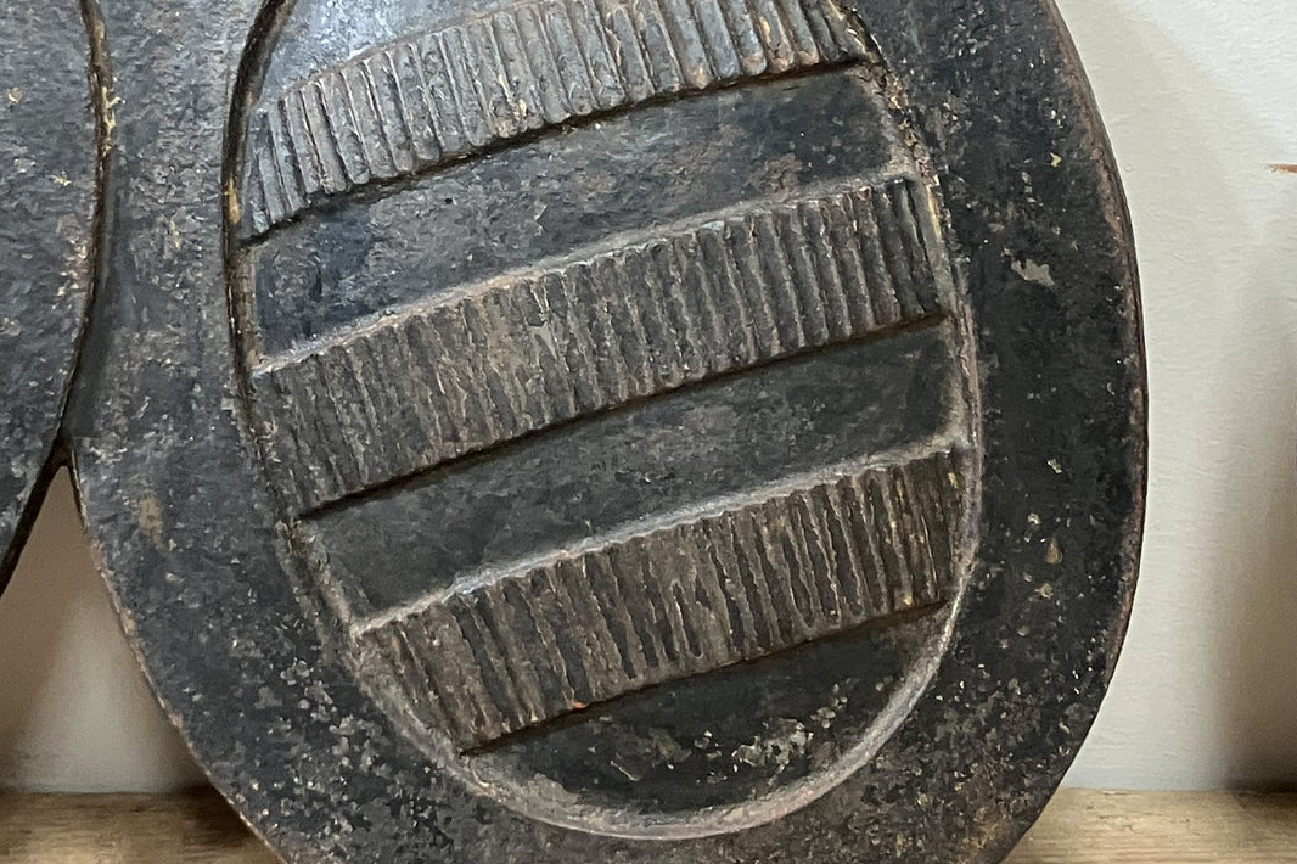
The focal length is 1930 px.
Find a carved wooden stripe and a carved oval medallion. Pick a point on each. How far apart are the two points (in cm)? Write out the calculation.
Carved wooden stripe: pixel (599, 336), depth ≈ 53.7 cm
Carved oval medallion: pixel (601, 326), depth ≈ 53.7 cm
Offset in the image plane ≈ 0.3 cm
Depth offset = 53.7 - 53.7 = 0.0 cm
Distance = √(offset in the image plane² + depth offset²) = √(0.3² + 0.0²) = 0.3 cm
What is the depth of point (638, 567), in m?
0.537
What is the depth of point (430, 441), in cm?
54.0
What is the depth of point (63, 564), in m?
0.647
